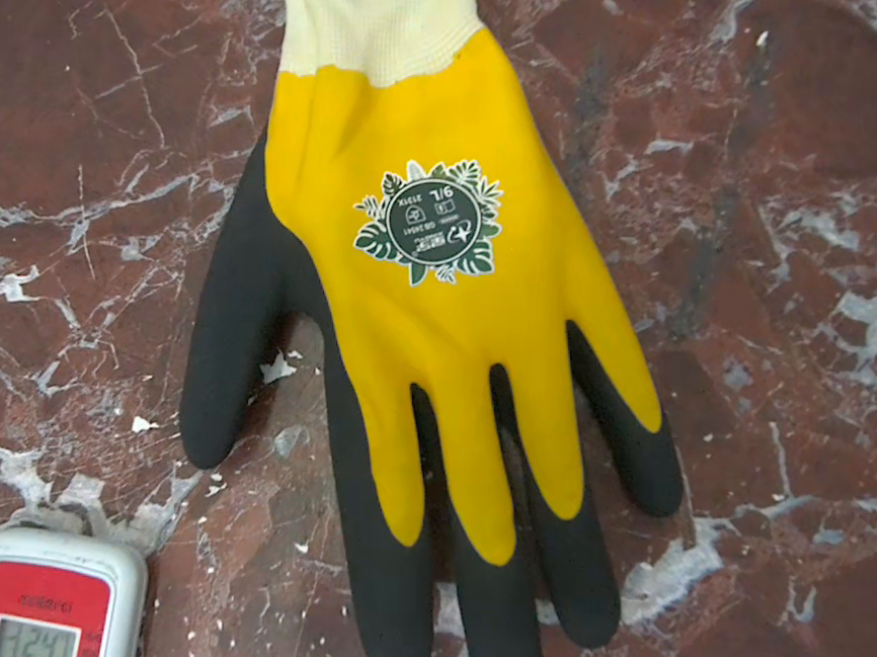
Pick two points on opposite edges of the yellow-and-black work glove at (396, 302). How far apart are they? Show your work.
Physical span: about 13.1 cm
Endpoints: (183, 394), (583, 223)
Apparent span = sqrt((583 - 183)^2 + (394 - 223)^2) = 435 px
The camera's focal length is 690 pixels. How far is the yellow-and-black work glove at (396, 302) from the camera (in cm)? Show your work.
Depth = focal length * physical span / apparent span = 690 * 13.1 / 435 = 20.8 cm
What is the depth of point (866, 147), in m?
0.22
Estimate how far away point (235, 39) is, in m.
0.27
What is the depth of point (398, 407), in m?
0.19
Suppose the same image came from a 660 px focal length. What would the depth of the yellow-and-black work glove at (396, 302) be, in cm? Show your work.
Depth = focal length * physical span / apparent span = 660 * 13.1 / 435 = 19.9 cm
